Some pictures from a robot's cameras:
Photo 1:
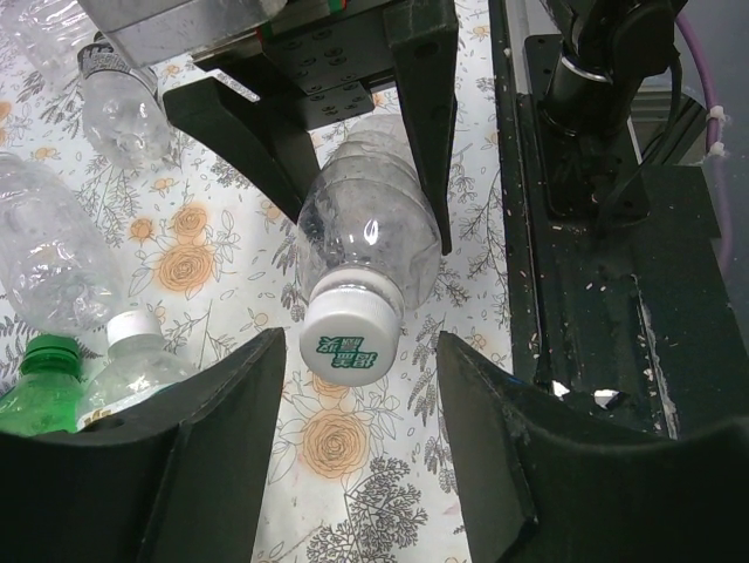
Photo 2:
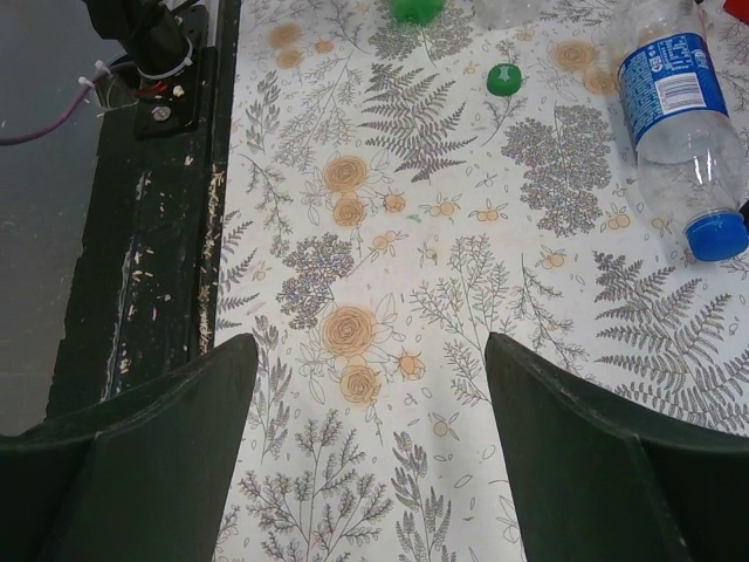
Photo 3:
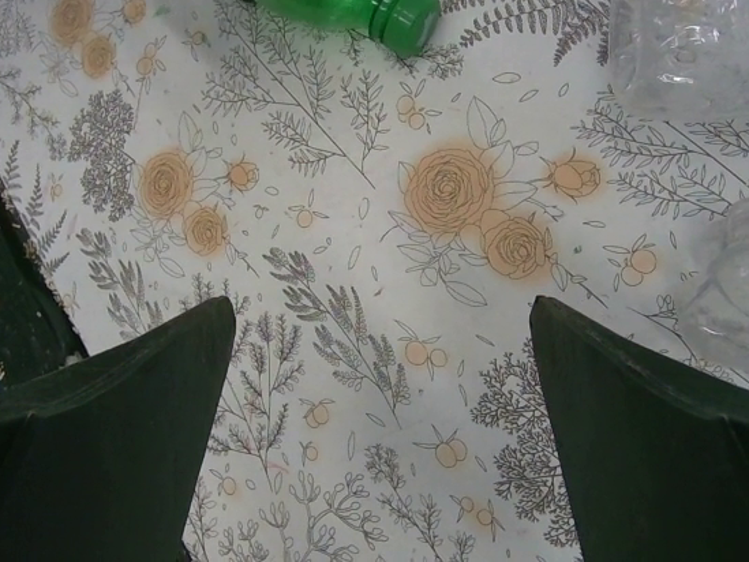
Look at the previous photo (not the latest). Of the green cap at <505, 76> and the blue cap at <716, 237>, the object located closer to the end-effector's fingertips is the blue cap.
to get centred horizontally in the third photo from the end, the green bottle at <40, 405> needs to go right.
